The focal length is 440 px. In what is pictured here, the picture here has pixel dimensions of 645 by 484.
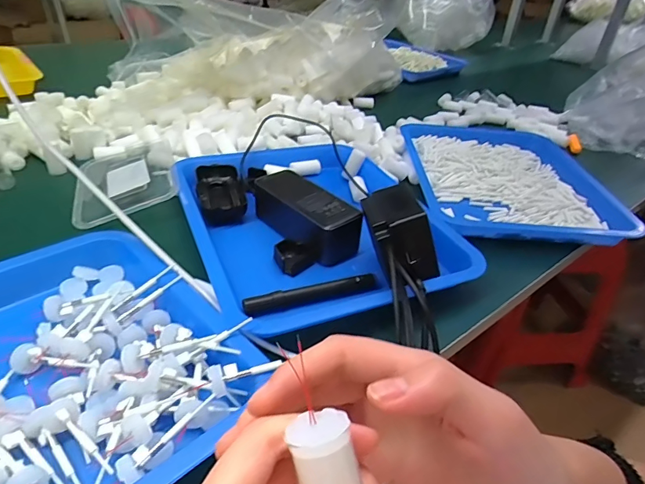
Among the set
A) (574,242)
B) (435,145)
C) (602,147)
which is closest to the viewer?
(574,242)

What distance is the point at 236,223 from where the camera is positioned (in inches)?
20.44

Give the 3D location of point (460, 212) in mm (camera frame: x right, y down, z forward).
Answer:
(180, -39, 567)

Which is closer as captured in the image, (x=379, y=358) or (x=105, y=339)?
(x=379, y=358)

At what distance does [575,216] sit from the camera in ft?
1.873

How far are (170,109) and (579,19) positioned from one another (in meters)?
2.380

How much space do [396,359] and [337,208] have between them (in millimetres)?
290

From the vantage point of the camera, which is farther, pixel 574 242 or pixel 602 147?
pixel 602 147

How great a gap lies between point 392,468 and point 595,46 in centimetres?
152.2

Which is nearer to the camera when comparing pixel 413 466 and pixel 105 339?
pixel 413 466

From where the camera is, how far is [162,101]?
73.2 cm

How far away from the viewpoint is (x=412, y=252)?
1.307 ft

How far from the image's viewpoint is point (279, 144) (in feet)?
2.208

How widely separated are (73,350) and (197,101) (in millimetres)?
491

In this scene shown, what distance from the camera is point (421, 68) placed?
3.710ft

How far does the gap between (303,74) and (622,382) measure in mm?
1303

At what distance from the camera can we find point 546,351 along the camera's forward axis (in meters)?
1.295

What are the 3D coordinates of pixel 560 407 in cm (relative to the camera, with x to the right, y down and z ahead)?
(71.6, 49.6, 130.7)

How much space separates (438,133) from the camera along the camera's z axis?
0.751 meters

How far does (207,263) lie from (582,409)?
1324mm

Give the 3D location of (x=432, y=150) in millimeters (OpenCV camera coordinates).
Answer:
(175, -145, 691)

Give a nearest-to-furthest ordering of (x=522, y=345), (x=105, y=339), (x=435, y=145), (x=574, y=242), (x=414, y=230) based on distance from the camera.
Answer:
(x=105, y=339) → (x=414, y=230) → (x=574, y=242) → (x=435, y=145) → (x=522, y=345)

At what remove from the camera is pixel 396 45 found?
4.058 ft
